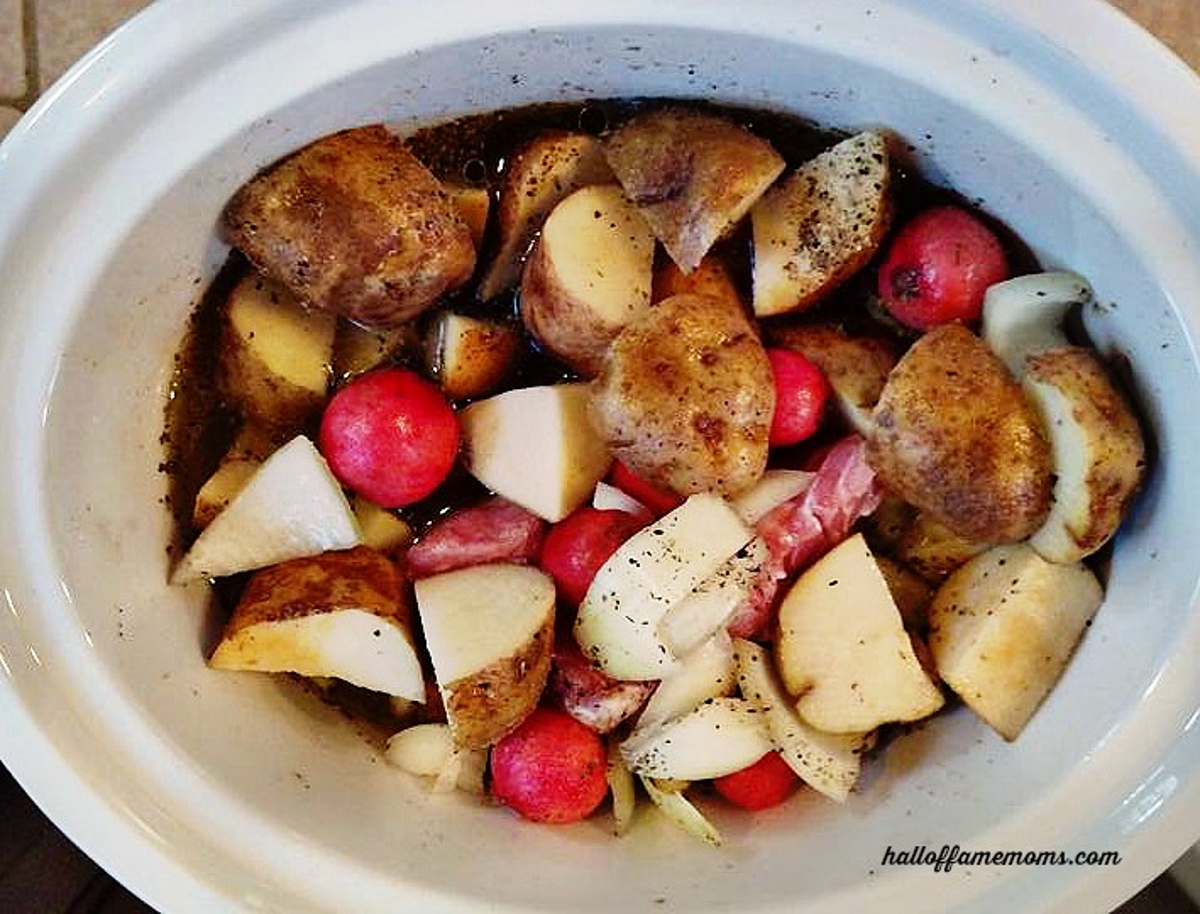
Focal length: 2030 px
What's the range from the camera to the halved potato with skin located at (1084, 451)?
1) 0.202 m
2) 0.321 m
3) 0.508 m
3
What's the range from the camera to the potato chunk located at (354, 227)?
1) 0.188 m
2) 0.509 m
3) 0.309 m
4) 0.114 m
2
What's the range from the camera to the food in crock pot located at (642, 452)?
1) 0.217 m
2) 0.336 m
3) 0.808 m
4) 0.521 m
4
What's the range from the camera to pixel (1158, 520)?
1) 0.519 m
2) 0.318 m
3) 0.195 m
1
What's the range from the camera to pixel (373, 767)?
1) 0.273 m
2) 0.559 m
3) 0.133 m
2
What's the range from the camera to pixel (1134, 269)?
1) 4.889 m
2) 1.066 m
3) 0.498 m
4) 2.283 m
3
